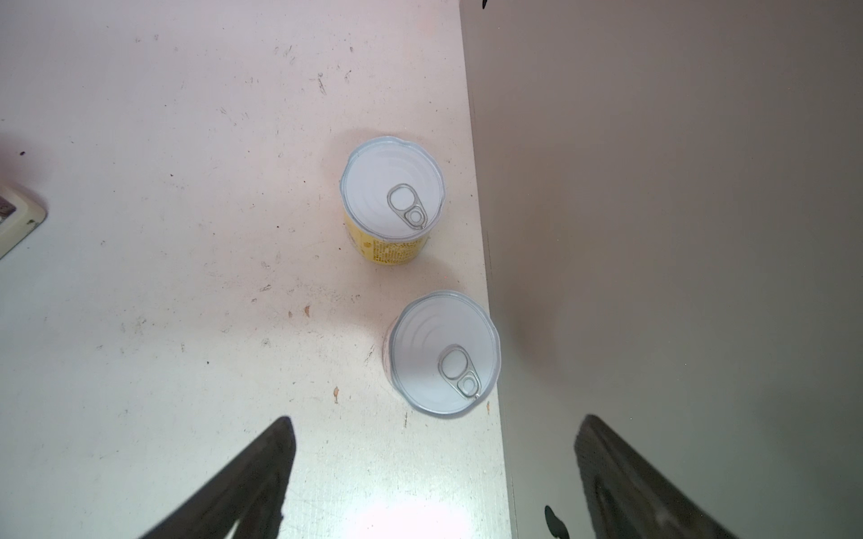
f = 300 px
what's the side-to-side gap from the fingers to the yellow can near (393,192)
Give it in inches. 1.0 inches to the left
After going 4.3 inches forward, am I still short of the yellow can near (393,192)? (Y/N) Y
